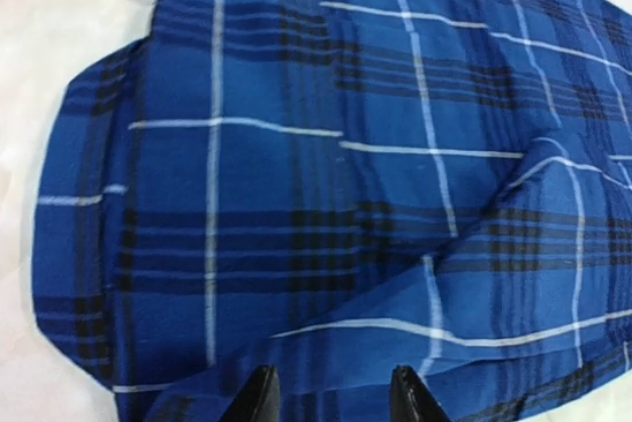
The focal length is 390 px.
**Question:** am i left of the plaid cloth located at (x=380, y=147)
Return a boolean.
**Answer:** true

**Question:** How far must I push the gripper forward so the fingertips line up with the plaid cloth located at (x=380, y=147), in cm? Tell me briefly.
**Answer:** Still 13.8 centimetres.

